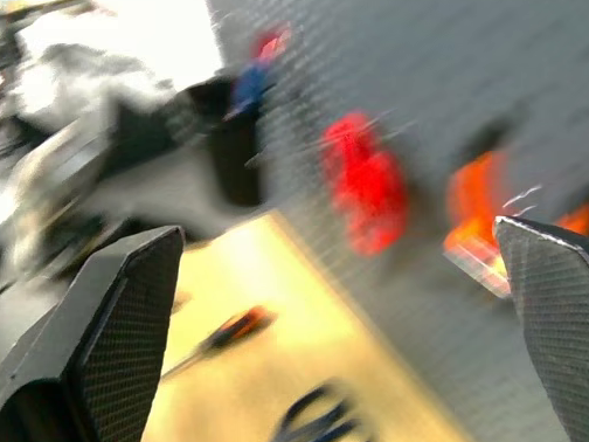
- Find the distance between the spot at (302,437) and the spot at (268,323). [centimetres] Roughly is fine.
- Around 16 cm, point to point.
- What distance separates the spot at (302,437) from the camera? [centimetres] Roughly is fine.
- Estimated at 43 cm.
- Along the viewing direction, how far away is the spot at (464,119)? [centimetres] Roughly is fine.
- That's 26 cm.
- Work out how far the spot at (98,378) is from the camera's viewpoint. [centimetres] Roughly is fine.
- About 6 cm from the camera.
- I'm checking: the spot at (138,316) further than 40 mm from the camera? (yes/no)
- Yes.
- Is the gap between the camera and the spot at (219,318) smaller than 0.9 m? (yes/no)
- Yes.
